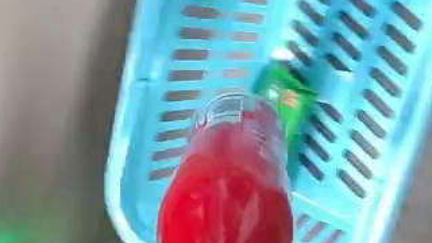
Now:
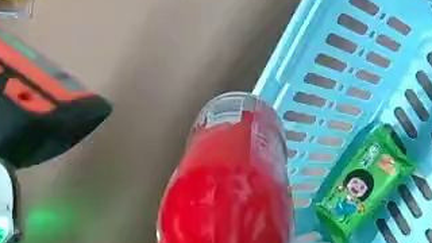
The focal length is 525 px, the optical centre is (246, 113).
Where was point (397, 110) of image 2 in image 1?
[289, 43]
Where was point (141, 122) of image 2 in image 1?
[53, 123]
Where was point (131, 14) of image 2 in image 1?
[14, 17]
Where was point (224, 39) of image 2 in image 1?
[111, 19]
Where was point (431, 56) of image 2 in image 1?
out of view
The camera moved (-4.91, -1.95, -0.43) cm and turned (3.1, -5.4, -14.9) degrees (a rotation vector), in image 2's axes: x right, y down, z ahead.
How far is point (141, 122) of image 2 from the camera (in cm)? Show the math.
Match in image 1: (53, 123)
Lens distortion: small
Without the rotation = (53, 123) rotated by (-3.1, 5.4, 14.9) degrees = (107, 108)
Shift in x = 107 − 141 = -34 px
Pixels from centre = 107 − 246 = -139 px
Depth = (focal length × move right − pixels from centre × move ahead) ÷ shift = (525 × (-4.91) − (-139) × (-0.43)) ÷ (-34) = (-2577.75 − 59.77) ÷ (-34) = -2637.52 ÷ (-34) = 77.6 cm
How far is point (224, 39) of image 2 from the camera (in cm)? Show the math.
Match in image 1: (111, 19)
Lens distortion: small
Without the rotation = (111, 19) rotated by (-3.1, 5.4, 14.9) degrees = (187, 25)
Shift in x = 187 − 224 = -37 px
Pixels from centre = 187 − 246 = -59 px
Depth = (focal length × move right − pixels from centre × move ahead) ÷ shift = (525 × (-4.91) − (-59) × (-0.43)) ÷ (-37) = (-2577.75 − 25.37) ÷ (-37) = -2603.12 ÷ (-37) = 70.4 cm
